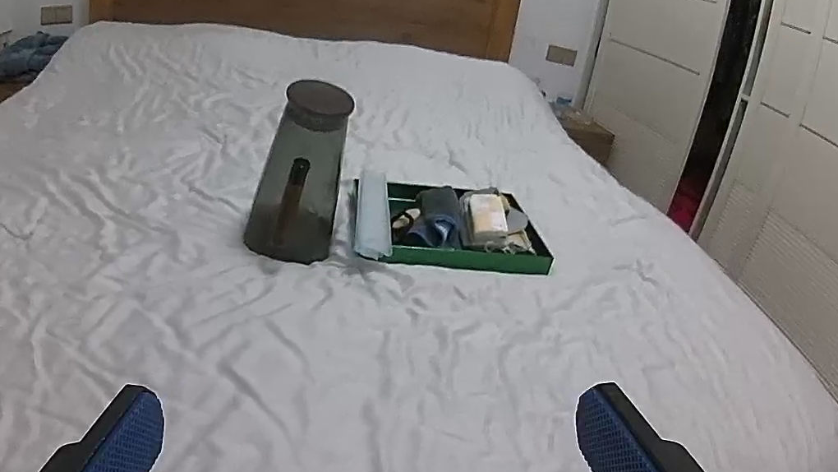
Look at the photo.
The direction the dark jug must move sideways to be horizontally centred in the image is right.
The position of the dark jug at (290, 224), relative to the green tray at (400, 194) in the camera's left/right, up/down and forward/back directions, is 5.8 inches to the left, 2.2 inches down and 8.8 inches back.
